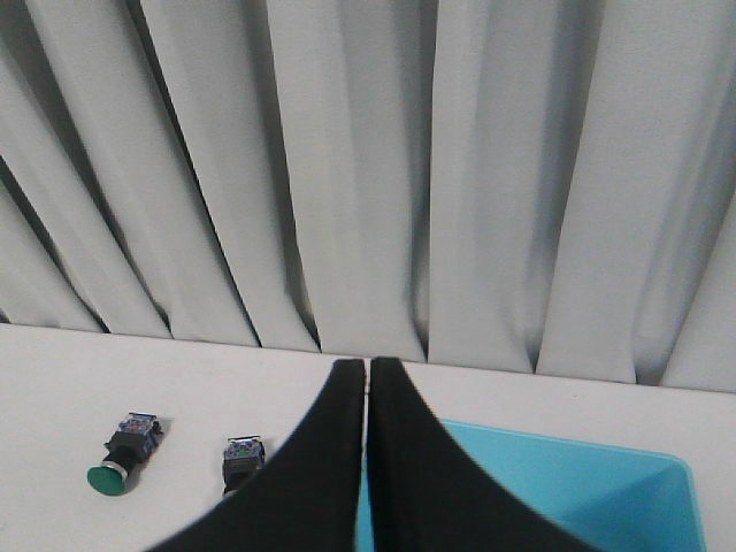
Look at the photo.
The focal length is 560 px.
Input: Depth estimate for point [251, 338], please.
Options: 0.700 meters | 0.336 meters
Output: 0.700 meters
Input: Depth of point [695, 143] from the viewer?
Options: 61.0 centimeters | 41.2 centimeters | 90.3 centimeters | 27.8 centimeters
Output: 41.2 centimeters
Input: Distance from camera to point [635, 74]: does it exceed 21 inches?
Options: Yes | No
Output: No
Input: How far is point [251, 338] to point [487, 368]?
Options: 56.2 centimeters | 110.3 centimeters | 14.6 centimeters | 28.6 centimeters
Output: 28.6 centimeters
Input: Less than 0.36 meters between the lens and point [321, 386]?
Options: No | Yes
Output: No
